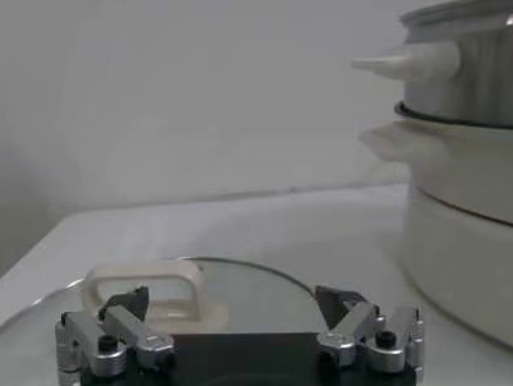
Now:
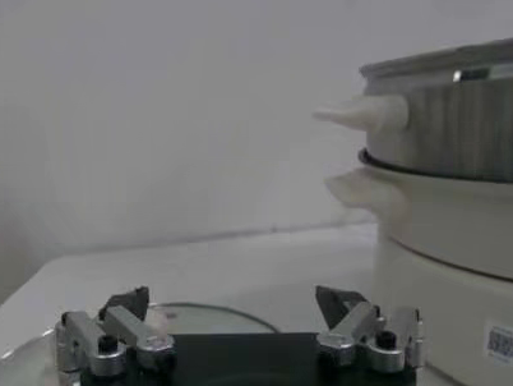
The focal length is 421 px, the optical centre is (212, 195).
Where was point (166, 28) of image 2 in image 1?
out of view
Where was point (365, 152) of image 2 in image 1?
[402, 105]
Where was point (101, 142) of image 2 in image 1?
[119, 96]
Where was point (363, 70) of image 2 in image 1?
[404, 18]
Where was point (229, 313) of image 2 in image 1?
[252, 268]
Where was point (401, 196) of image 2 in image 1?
[443, 149]
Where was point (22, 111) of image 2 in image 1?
[39, 63]
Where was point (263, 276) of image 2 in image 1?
[284, 234]
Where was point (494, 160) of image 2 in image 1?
out of view
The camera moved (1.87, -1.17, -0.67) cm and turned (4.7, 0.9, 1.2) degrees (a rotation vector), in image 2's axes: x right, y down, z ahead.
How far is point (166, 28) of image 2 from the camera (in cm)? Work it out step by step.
In image 1: out of view, so can't triangulate
Depth: about 58.7 cm
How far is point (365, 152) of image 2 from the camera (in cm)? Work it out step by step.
In image 1: (402, 105)
Lens distortion: small
With the camera's turn undone = (402, 105) rotated by (-4.7, -0.9, -1.2) degrees = (390, 137)
Shift in x = 390 - 365 = 25 px
Pixels from centre = 390 - 212 = 178 px
Depth = (focal length * move right - pixels from centre * move ahead) / shift = (421 * 1.87 - 178 * (-0.67)) / 25 = (787.27 - (-119.26)) / 25 = 906.53 / 25 = 36.3 cm
